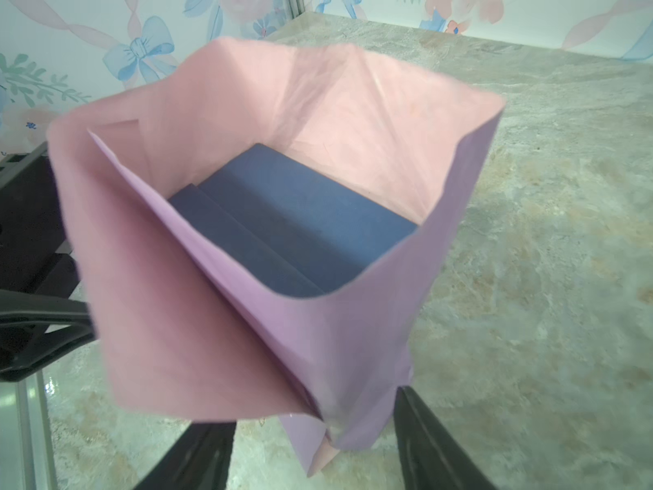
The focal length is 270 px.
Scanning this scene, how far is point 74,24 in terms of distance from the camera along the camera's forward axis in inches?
18.01

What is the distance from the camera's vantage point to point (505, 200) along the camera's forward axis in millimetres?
277

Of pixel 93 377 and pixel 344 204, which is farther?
pixel 93 377

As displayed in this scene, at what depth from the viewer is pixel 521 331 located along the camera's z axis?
0.699 feet

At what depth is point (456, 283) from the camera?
0.24 metres

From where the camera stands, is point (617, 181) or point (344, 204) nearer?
point (344, 204)

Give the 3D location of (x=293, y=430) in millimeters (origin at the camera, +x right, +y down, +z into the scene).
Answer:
(-25, 126, 198)

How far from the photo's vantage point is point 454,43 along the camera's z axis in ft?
1.48

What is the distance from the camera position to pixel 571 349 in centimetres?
20.2

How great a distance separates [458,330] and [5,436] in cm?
41.1

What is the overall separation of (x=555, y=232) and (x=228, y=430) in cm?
29.3

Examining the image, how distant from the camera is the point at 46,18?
432mm

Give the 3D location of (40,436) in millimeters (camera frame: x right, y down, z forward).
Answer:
(-255, 160, 233)

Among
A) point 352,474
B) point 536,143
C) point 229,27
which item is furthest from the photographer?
point 229,27

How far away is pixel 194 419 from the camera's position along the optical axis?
0.06 meters

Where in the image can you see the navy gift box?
(300, 221)

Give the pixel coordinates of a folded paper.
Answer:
[181,323]

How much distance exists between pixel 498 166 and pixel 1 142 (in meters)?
0.78

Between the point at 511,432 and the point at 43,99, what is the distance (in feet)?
2.57
